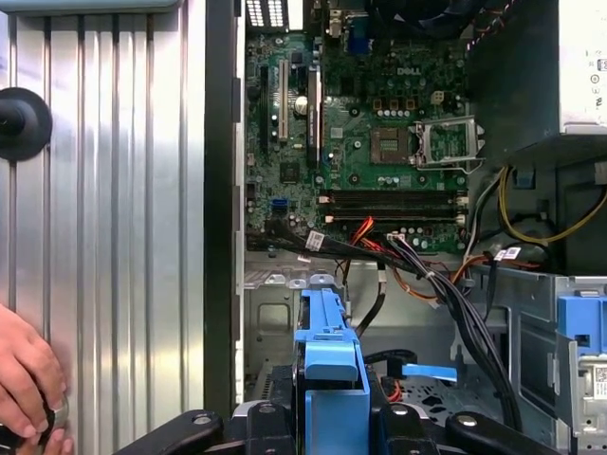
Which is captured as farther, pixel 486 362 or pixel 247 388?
pixel 247 388

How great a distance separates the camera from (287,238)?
35.9 cm

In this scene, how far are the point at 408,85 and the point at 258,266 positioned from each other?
26.2cm

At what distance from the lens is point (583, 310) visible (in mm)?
259

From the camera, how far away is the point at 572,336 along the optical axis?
257mm

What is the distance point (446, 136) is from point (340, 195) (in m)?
0.136

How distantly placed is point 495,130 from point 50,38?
1.649ft

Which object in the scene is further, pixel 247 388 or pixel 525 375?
pixel 247 388

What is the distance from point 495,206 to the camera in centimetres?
42.1

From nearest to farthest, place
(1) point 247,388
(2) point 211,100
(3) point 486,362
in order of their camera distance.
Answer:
(2) point 211,100 → (3) point 486,362 → (1) point 247,388

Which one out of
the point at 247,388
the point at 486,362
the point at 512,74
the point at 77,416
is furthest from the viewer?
the point at 77,416

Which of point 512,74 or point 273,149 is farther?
point 273,149

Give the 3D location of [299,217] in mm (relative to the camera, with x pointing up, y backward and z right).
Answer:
(15, -413, -3)

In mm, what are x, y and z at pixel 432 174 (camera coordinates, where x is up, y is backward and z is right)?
(63, -416, 144)

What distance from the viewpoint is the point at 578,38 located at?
280 millimetres

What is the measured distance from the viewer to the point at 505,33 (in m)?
0.351

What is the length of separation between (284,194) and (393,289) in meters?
0.165

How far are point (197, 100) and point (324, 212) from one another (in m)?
0.197

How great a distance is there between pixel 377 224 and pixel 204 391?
241mm

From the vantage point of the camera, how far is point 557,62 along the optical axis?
28.2 cm

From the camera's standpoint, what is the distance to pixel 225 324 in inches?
10.07

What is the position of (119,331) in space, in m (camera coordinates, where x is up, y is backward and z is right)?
(-0.115, -0.429, -0.208)

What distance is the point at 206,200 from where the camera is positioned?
0.843 feet
